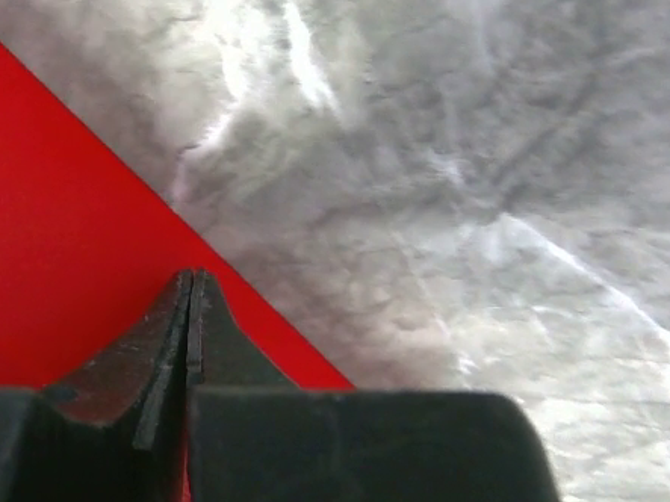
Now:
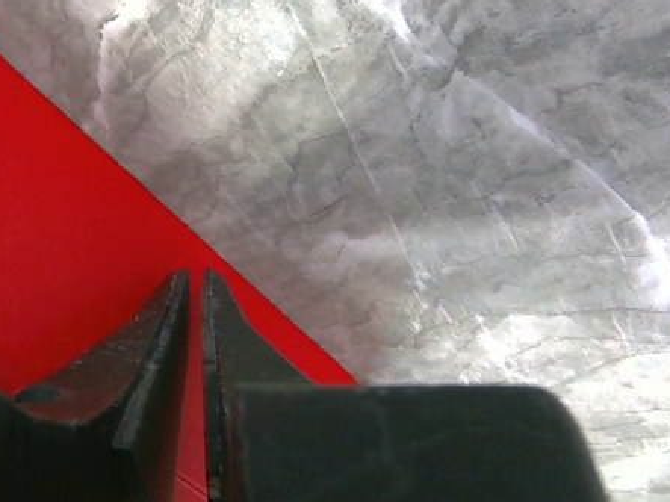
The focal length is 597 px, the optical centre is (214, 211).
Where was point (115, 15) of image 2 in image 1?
[198, 146]
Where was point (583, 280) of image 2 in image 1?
[614, 377]
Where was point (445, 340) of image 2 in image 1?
hidden
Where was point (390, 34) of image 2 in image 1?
[446, 182]
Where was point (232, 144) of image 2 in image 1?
[296, 249]
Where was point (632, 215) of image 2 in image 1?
[658, 330]
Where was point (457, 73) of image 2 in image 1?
[504, 215]
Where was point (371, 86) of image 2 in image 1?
[427, 218]
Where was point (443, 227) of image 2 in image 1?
[488, 327]
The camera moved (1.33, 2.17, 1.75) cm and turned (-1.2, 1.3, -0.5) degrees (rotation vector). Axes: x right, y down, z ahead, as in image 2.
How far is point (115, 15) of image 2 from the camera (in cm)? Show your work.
Match in image 1: (198, 146)
Lens distortion: small
Corrected for the turn = (198, 146) rotated by (1.2, -1.3, 0.5) degrees = (185, 133)
Disparity in y = 133 - 15 = 118 px
Pixels from centre = 133 - 211 = -78 px
Depth = (focal length * move down - pixels from centre * move ahead) / disparity = (597 * 2.17 - (-78) * 1.75) / 118 = (1295.49 - (-136.5)) / 118 = 1431.99 / 118 = 12.1 cm
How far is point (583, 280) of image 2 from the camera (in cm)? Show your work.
Match in image 1: (614, 377)
Lens distortion: small
Corrected for the turn = (614, 377) rotated by (1.2, -1.3, 0.5) degrees = (591, 365)
Disparity in y = 365 - 280 = 85 px
Pixels from centre = 365 - 211 = 154 px
Depth = (focal length * move down - pixels from centre * move ahead) / disparity = (597 * 2.17 - 154 * 1.75) / 85 = (1295.49 - 269.5) / 85 = 1025.99 / 85 = 12.1 cm
